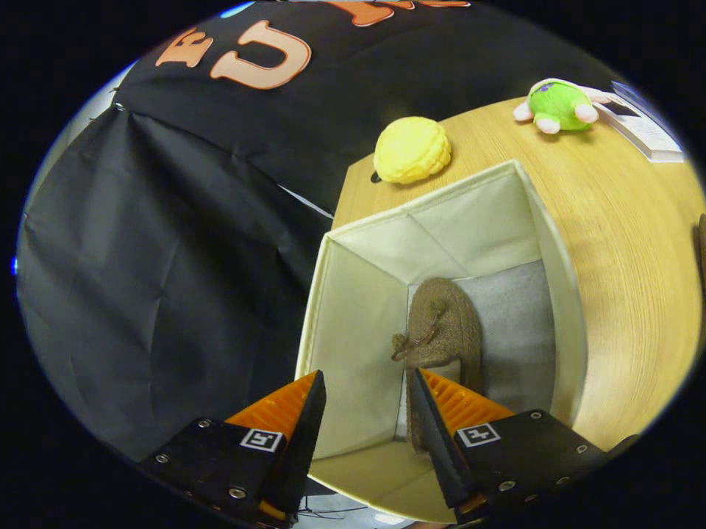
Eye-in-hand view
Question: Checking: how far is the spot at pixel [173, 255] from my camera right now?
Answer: 0.624 m.

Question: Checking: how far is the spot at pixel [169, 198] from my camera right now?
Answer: 0.619 m.

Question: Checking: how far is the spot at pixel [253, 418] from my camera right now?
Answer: 0.081 m.

